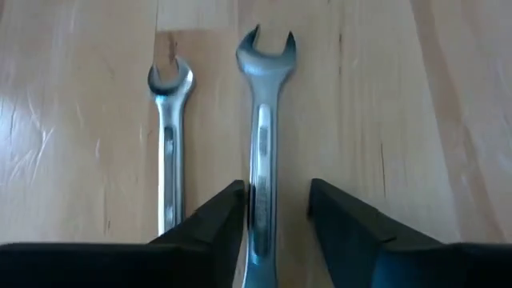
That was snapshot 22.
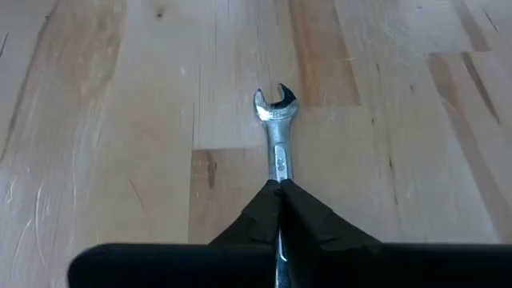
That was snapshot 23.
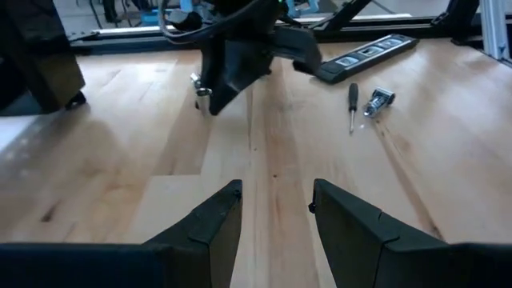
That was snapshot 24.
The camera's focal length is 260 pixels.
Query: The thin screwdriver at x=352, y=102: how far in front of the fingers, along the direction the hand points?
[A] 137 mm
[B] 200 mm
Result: [B] 200 mm
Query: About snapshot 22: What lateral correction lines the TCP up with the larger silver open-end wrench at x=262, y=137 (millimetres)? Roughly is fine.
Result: Left: 8 mm
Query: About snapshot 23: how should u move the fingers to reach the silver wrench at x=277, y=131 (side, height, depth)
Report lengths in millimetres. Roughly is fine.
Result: Left: 1 mm, up: 19 mm, forward: 23 mm
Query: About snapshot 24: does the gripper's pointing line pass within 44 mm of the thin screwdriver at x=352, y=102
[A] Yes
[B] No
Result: [B] No
